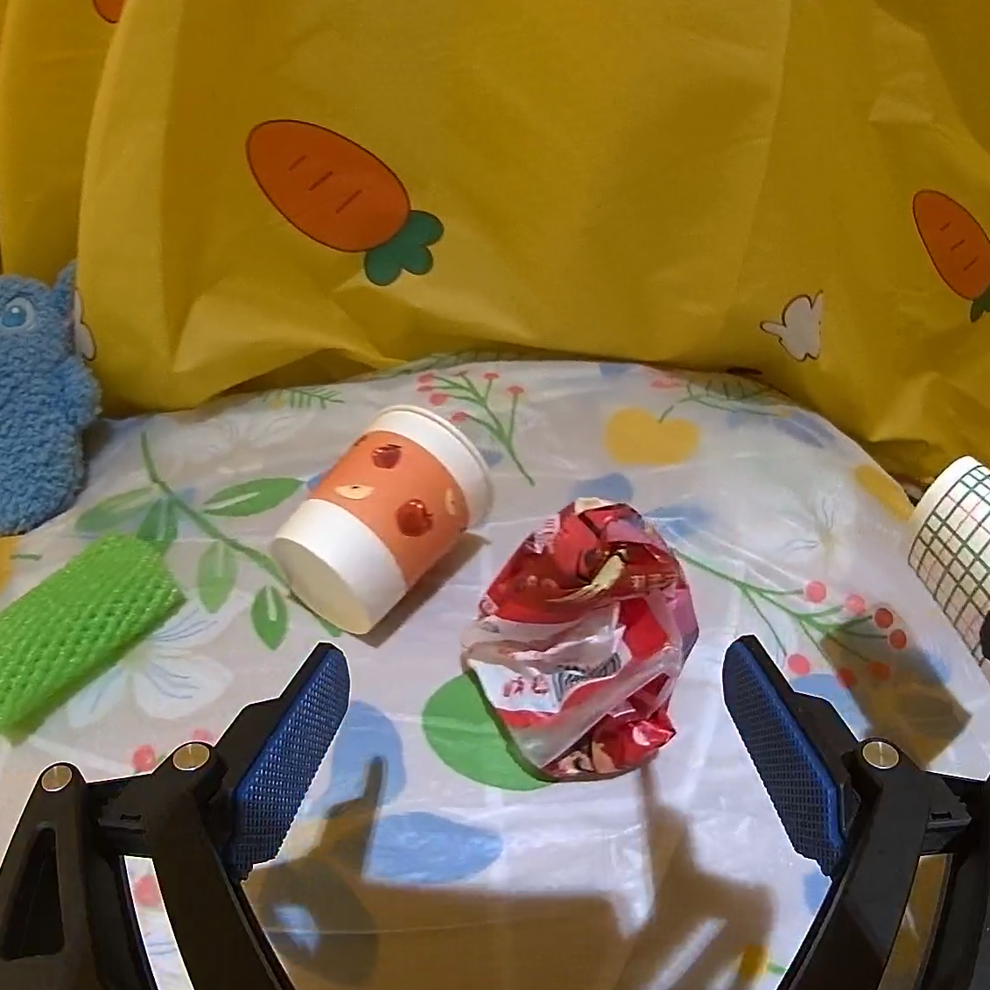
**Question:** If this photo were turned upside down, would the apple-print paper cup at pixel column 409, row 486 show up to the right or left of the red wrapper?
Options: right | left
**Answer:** right

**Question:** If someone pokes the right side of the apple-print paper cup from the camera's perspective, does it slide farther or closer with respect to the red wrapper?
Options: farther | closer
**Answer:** farther

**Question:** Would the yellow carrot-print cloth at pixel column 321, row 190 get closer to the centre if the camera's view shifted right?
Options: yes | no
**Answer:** no

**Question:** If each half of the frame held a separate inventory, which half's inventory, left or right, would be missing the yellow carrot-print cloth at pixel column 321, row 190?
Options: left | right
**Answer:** right

